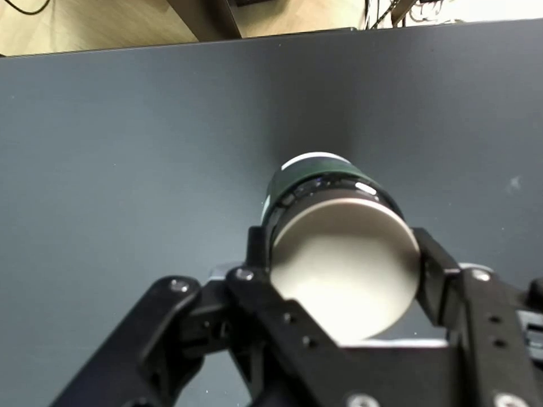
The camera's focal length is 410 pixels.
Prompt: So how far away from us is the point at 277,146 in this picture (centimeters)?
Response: 32.9 centimeters

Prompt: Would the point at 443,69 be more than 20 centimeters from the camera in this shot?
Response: yes

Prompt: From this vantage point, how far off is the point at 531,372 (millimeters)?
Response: 78 millimeters

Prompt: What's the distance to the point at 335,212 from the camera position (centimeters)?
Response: 14.4 centimeters

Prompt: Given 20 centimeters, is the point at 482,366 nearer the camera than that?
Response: yes

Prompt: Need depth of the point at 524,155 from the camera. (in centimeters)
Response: 32.5 centimeters

